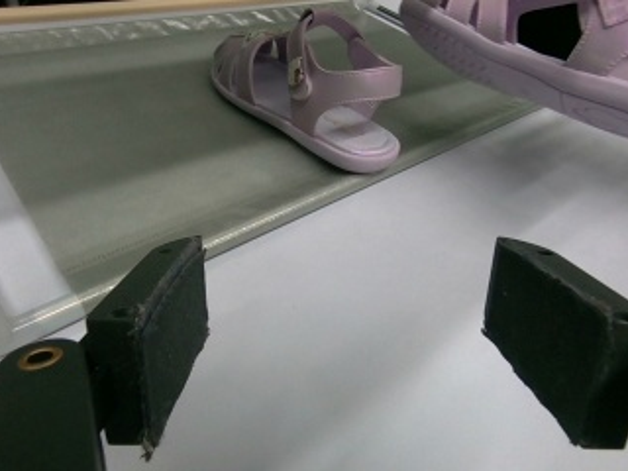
Q1. Tell me the distance between the camera and the spot at pixel (128, 371). Use millimeters. Format: JSON
A1. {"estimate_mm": 68}

Q2. Is the spot at pixel (395, 34) less than 220 mm out from the lens? Format: JSON
A2. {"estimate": false}

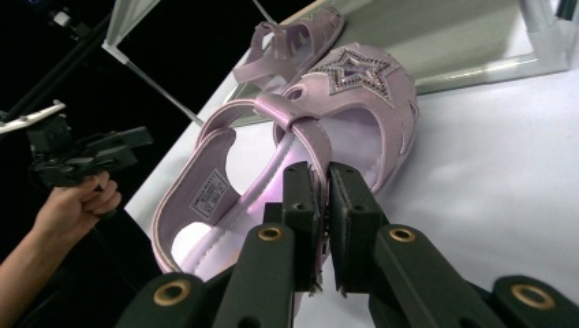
Q3. Tell me the distance between the camera and the spot at pixel (499, 34). Use millimeters. Format: JSON
A3. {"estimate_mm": 186}

Q4. Is the spot at pixel (234, 32) less than 570 mm out from the lens? Format: JSON
A4. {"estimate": false}

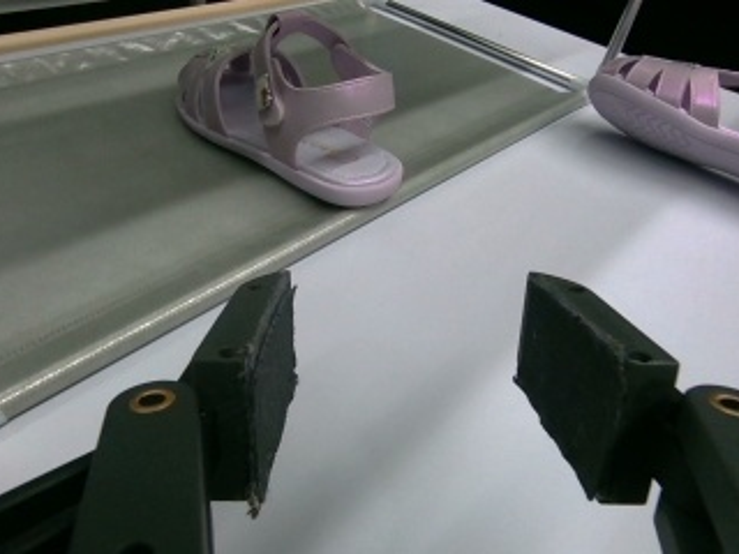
Q5. Tell me the distance between the camera and the spot at pixel (195, 324). Use millimeters. Format: JSON
A5. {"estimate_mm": 208}

Q6. Is the spot at pixel (638, 195) less than 100 mm out from the lens? Format: JSON
A6. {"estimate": false}

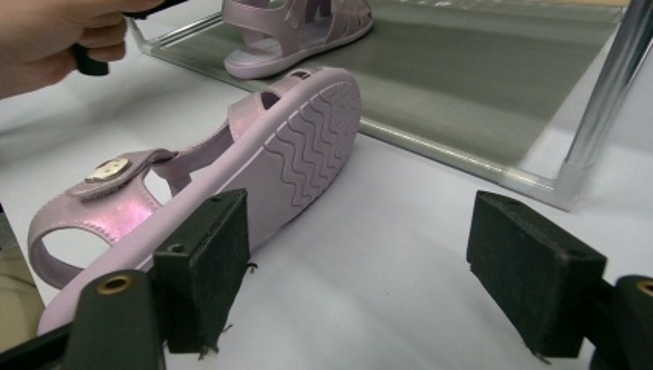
Q7. Tell me the distance between the camera and the spot at pixel (424, 253). Use millimeters. Format: JSON
A7. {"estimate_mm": 159}

Q8. Is the spot at pixel (333, 247) less than 80 mm out from the lens? Format: JSON
A8. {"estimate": false}

